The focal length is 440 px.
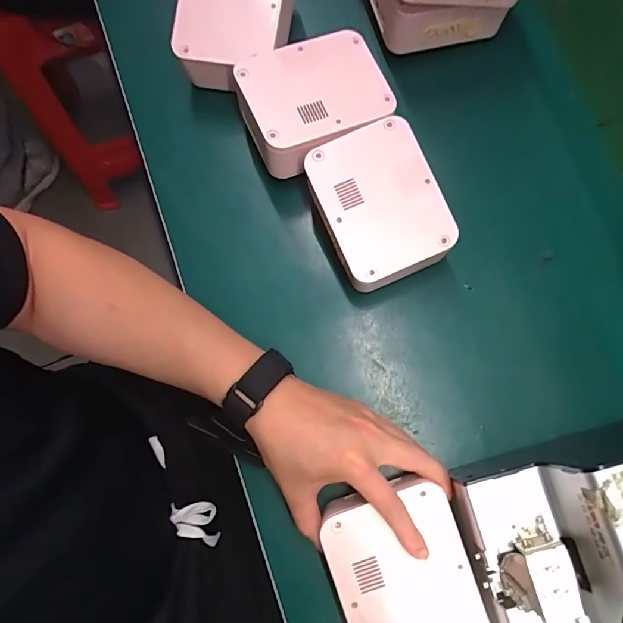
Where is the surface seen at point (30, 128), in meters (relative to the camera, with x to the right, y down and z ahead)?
(-0.714, -0.455, 1.227)

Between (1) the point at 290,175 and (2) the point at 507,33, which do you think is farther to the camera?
(2) the point at 507,33

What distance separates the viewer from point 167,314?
341mm

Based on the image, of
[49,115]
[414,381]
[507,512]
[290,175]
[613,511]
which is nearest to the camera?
[613,511]

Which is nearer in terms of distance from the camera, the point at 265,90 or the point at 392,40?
the point at 265,90

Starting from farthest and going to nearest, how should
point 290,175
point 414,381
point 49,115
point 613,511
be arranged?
point 49,115, point 290,175, point 414,381, point 613,511

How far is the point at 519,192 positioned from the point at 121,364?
400 millimetres

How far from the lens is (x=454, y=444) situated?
0.370 meters

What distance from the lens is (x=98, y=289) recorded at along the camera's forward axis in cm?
33.8

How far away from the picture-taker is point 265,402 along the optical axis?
0.313m

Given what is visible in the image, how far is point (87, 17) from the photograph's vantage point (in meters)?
0.837

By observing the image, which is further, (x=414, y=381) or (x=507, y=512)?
(x=414, y=381)

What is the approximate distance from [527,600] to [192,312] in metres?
0.312

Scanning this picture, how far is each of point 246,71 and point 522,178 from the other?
278mm

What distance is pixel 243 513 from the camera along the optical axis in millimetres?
473

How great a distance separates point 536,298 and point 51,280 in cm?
40.8

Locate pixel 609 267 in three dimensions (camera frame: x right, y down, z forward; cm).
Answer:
(28.6, -4.0, 40.4)

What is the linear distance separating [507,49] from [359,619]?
1.820 ft

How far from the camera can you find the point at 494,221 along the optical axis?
1.403 feet

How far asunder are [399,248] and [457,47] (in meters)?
0.253

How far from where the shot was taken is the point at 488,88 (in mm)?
460

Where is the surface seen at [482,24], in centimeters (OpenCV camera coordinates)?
(17.4, -28.3, 45.9)

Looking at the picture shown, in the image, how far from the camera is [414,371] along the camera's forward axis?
1.283 feet
